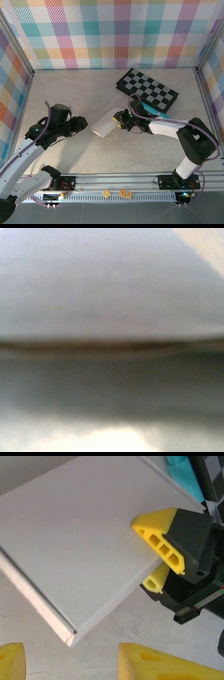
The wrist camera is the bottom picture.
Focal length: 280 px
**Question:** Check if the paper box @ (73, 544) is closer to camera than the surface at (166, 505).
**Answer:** Yes.

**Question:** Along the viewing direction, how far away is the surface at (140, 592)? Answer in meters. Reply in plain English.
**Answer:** The surface at (140, 592) lies at roughly 0.424 meters from the camera.

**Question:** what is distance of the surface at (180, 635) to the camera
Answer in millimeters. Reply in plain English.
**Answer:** The camera is separated from the surface at (180, 635) by 511 millimeters.

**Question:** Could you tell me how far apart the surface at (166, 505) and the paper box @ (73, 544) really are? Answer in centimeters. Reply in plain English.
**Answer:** The surface at (166, 505) and the paper box @ (73, 544) are 11.7 centimeters apart.

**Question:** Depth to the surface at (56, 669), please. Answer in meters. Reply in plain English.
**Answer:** The camera is separated from the surface at (56, 669) by 0.322 meters.

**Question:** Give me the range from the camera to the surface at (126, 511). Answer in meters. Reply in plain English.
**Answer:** Seen from the camera, the surface at (126, 511) lies at a depth of 0.268 meters.

